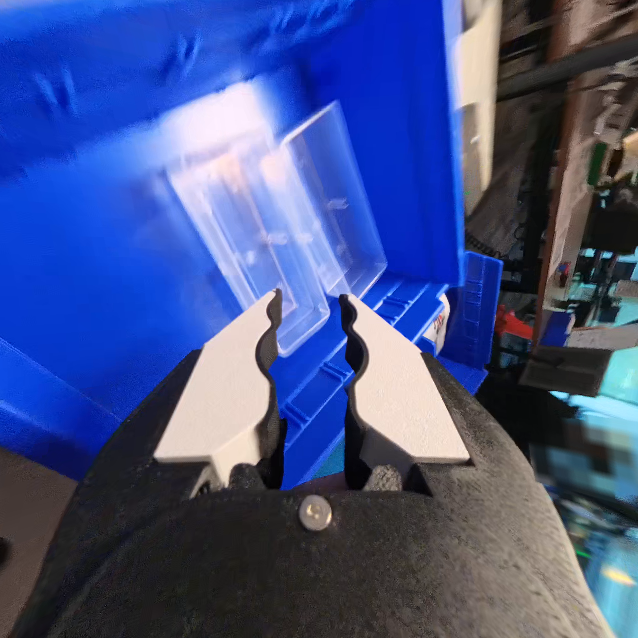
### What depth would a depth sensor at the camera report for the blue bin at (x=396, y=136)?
0.209m

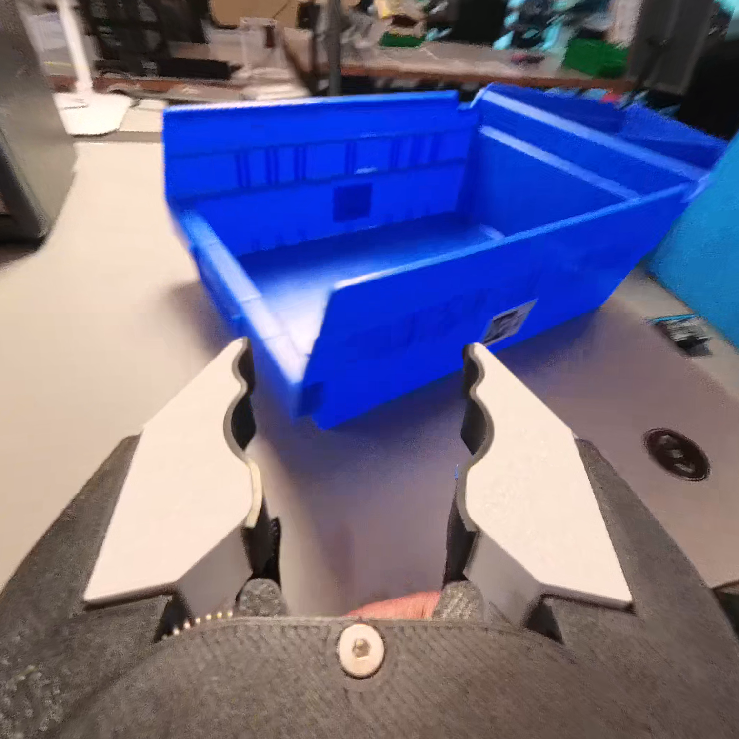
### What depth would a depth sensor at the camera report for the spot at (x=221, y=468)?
0.080m

